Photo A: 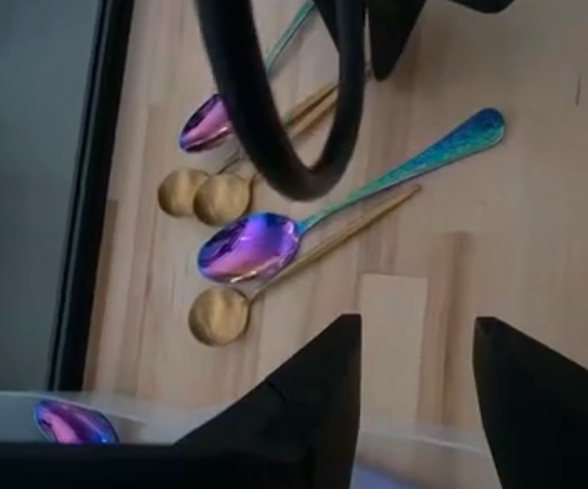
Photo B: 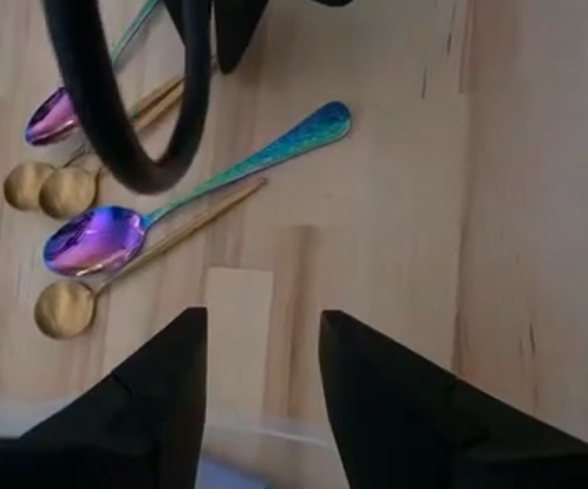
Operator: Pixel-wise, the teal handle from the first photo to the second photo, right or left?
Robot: left
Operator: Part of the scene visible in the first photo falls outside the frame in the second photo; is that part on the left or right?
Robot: left
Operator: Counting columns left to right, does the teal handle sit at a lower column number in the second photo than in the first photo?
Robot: yes
